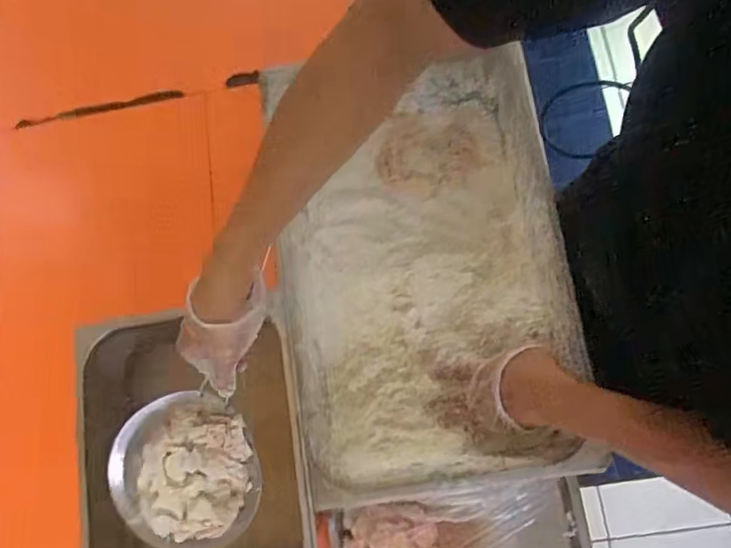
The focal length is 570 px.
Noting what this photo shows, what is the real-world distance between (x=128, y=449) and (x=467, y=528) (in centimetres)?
40.2

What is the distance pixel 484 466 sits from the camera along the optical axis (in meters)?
0.622

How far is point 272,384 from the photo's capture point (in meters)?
0.751

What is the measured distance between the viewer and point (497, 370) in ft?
2.099

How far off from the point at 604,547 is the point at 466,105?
1205 millimetres

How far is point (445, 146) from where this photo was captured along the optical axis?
0.792 m

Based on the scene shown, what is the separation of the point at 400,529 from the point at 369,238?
14.87 inches

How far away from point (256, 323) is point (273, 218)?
103 millimetres

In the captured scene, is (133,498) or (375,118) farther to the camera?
(133,498)

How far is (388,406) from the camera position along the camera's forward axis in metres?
0.733

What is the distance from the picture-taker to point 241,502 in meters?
0.619

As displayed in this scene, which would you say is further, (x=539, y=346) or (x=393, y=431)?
(x=393, y=431)

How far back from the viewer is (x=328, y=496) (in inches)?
23.64

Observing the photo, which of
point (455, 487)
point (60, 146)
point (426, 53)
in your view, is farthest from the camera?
point (60, 146)

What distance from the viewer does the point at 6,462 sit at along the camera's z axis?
2.521 feet

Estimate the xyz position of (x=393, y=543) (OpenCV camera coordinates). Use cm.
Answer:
(3.4, 32.4, 68.6)

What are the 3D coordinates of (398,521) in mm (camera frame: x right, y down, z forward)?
(40, 301, 693)

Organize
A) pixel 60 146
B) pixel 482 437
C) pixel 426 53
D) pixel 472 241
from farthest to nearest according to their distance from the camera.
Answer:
pixel 60 146 > pixel 472 241 > pixel 482 437 > pixel 426 53

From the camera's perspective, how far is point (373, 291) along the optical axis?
2.575 ft

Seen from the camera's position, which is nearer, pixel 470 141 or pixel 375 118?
pixel 375 118

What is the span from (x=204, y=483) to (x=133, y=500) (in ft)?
0.336

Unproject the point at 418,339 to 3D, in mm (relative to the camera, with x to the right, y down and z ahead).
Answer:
(68, 84, 732)

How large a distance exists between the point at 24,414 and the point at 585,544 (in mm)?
735
